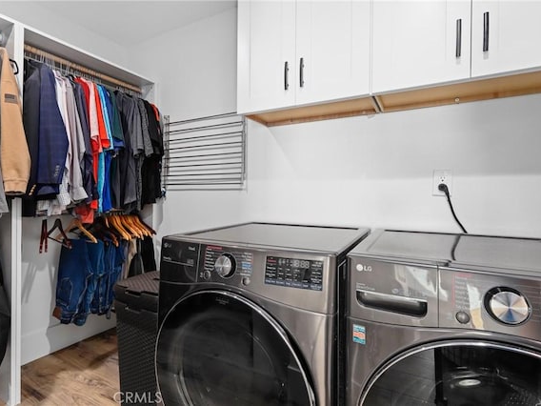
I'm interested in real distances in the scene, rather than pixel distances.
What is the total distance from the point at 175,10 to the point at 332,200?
5.20 ft

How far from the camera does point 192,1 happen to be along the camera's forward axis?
74.6 inches

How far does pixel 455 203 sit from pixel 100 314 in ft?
7.13

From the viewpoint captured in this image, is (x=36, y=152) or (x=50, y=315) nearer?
(x=36, y=152)

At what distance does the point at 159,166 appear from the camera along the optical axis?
2226mm

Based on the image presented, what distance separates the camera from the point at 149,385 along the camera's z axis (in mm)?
1337

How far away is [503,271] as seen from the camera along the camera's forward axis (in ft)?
2.40

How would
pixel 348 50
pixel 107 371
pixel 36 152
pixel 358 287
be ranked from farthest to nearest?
pixel 107 371 → pixel 36 152 → pixel 348 50 → pixel 358 287

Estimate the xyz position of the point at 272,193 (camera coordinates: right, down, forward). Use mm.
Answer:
(14, -54, 1854)

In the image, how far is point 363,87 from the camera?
4.11 ft

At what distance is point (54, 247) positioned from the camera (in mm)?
2095

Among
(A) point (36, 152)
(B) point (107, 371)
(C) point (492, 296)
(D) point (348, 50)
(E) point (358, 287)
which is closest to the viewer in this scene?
(C) point (492, 296)

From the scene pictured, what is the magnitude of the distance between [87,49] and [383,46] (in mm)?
2105

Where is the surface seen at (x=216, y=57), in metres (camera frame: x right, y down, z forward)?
(-0.36, -0.96, 2.05)

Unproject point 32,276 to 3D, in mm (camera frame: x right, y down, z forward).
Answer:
(-1525, 474, 1975)

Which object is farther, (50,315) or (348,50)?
(50,315)

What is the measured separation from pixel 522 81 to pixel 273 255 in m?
1.13

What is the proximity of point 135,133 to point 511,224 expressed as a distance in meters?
2.08

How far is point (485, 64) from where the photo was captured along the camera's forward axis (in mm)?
1051

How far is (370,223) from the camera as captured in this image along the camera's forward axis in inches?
62.3

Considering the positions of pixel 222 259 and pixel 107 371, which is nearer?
pixel 222 259

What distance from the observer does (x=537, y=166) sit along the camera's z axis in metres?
1.26

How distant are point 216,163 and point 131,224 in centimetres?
79
